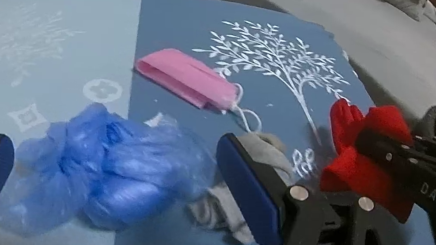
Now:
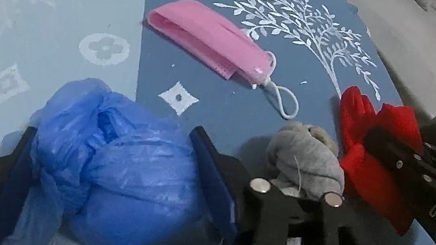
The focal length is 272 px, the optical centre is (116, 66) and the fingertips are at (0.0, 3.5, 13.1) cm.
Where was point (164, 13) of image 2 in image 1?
[150, 61]
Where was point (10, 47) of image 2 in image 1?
[27, 90]
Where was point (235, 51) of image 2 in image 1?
[207, 86]
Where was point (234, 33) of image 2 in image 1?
[207, 73]
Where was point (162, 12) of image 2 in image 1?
[148, 60]
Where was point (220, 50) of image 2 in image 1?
[194, 86]
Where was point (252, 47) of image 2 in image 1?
[222, 81]
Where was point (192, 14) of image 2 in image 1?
[173, 60]
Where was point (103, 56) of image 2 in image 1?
[101, 96]
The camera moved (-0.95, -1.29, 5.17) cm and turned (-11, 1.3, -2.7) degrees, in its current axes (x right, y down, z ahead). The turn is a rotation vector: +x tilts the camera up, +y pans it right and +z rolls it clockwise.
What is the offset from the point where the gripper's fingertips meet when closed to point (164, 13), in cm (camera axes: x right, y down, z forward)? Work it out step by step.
In image 1: (150, 61)
Lens distortion: too large to triangulate
Depth by eye: about 18.6 cm
Right of the camera = (x - centre x) * depth / focal length = (164 - 116) * 18.6 / 272 = 3.3 cm
Down from the camera = (y - centre y) * depth / focal length = (13 - 66) * 18.6 / 272 = -3.6 cm
Offset = (right, down, depth) - fingertips = (3.3, -3.6, 18.6) - (0.0, 3.5, 13.1) = (3.3, -7.1, 5.5) cm
Would closing now pinch that exact spot? no
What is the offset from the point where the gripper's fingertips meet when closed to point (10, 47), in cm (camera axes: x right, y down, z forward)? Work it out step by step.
In image 1: (27, 90)
Lens distortion: too large to triangulate
Depth by eye: about 17.5 cm
Right of the camera: about -7.2 cm
Down from the camera: about -1.3 cm
Offset = (right, down, depth) - fingertips = (-7.2, -1.3, 17.5) - (0.0, 3.5, 13.1) = (-7.2, -4.8, 4.4) cm
Would closing now pinch that exact spot? no
